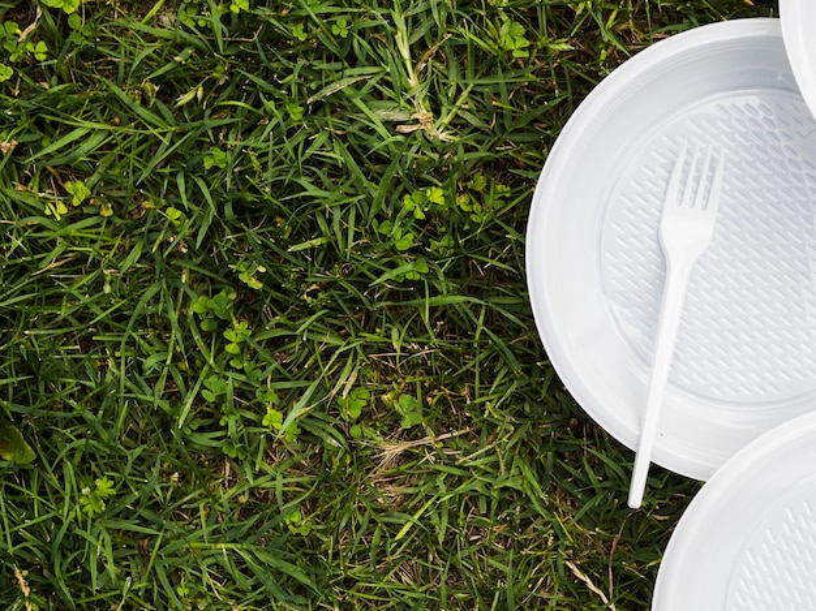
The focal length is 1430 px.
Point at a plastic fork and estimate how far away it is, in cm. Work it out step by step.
Position in the image: (679, 266)
Edge pixels: (632, 508), (698, 146)
Size in the image = sqrt((698 - 632)**2 + (508 - 146)**2) = 368 px
Real size ~ 16.5 cm
Distance = focal length * real size / size in the image = 1430 * 16.5 / 368 = 64.1 cm
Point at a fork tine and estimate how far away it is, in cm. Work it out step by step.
Position in the image: (677, 177)
Edge pixels: (669, 205), (684, 142)
Size in the image = sqrt((684 - 669)**2 + (205 - 142)**2) = 65 px
Real size ~ 2.9 cm
Distance = focal length * real size / size in the image = 1430 * 2.9 / 65 = 63.8 cm
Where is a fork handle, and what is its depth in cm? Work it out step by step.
Position in the image: (658, 373)
Edge pixels: (632, 508), (684, 258)
Size in the image = sqrt((684 - 632)**2 + (508 - 258)**2) = 255 px
Real size ~ 11.4 cm
Distance = focal length * real size / size in the image = 1430 * 11.4 / 255 = 63.9 cm
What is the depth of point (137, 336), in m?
0.692
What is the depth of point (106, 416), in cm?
69.4
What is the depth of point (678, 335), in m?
0.657
